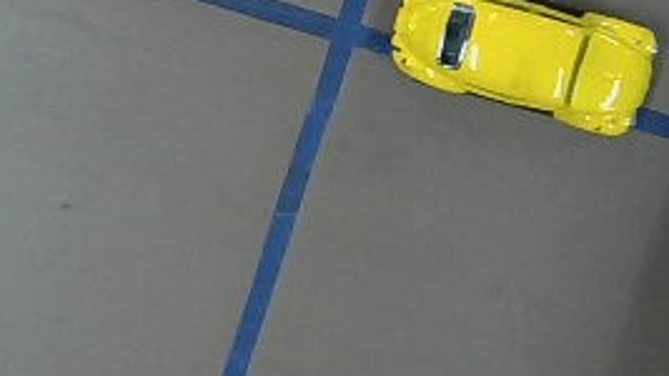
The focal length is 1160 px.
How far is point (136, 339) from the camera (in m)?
0.519
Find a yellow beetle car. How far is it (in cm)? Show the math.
Pixel: (469, 36)
Endpoints: (397, 16), (647, 87)
Apparent size = sqrt((647 - 397)^2 + (87 - 16)^2) = 260 px
True size ≈ 10.5 cm
Distance = focal length * true size / apparent size = 1160 * 10.5 / 260 = 46.8 cm
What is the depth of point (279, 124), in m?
0.506
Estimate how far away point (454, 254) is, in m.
0.509
